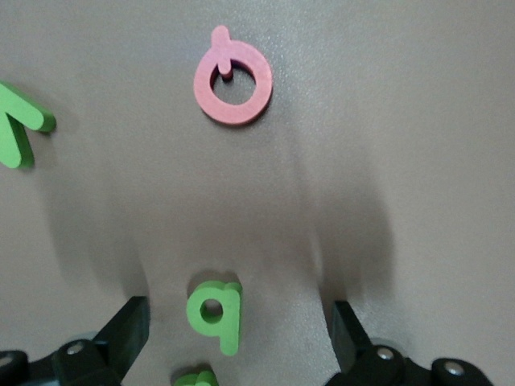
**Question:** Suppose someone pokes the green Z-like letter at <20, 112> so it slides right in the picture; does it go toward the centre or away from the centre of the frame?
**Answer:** Toward the centre

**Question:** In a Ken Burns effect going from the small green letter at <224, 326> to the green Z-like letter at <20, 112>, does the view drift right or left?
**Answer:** Left

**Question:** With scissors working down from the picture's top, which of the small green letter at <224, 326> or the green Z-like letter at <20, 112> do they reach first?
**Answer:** The green Z-like letter

